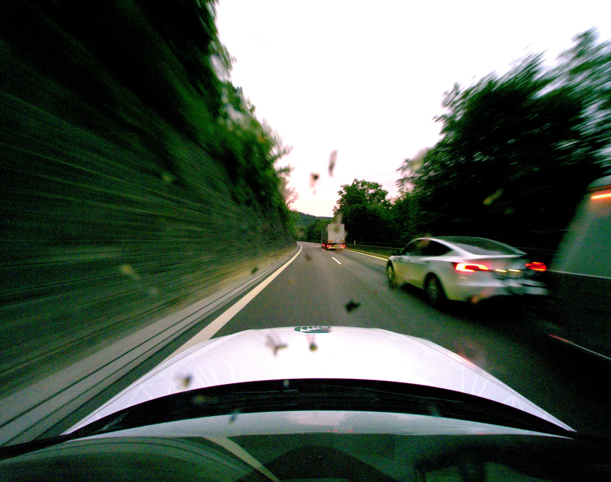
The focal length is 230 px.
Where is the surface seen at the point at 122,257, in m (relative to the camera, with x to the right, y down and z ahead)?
(-3.11, 0.29, 3.79)

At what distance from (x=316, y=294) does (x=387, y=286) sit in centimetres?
252

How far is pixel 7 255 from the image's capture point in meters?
2.43

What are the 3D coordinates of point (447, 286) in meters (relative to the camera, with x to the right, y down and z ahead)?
(2.78, 0.93, 4.61)

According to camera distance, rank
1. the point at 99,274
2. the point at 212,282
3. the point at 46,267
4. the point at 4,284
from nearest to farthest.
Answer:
the point at 4,284
the point at 46,267
the point at 99,274
the point at 212,282

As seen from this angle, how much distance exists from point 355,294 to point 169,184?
5591 millimetres

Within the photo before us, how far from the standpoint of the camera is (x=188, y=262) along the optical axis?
5.67 meters

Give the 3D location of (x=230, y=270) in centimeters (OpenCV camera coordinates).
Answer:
(-280, 109, 811)

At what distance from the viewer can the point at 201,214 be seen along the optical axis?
23.1 feet

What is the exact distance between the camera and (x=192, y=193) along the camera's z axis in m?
6.79

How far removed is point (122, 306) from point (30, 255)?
51.3 inches

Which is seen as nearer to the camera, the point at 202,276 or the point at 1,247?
the point at 1,247

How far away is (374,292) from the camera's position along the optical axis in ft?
21.3

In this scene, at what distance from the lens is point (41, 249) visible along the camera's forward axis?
2751 mm

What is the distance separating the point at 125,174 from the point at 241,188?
8141mm

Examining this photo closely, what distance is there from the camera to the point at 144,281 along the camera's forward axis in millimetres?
4135

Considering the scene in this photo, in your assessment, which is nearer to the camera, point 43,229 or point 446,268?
point 43,229

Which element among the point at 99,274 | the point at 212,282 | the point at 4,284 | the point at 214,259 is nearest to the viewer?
the point at 4,284

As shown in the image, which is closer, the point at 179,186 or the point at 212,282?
the point at 179,186

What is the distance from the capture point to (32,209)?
2725mm

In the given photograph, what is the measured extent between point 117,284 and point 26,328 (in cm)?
120

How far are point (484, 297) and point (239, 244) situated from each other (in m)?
8.34

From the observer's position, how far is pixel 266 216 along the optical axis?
17.7 meters
